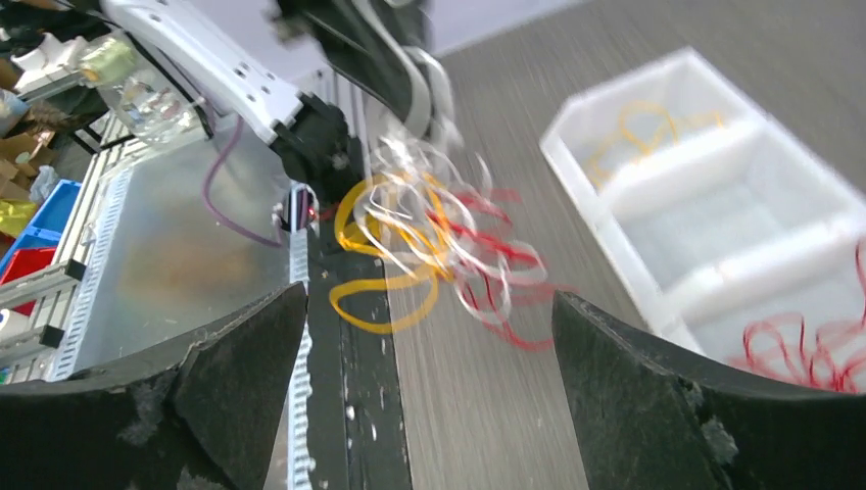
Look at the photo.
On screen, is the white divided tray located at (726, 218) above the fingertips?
Yes.
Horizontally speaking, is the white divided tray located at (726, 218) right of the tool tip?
Yes.
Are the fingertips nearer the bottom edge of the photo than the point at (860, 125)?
Yes.
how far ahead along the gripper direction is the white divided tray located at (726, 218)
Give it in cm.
22.1 centimetres.
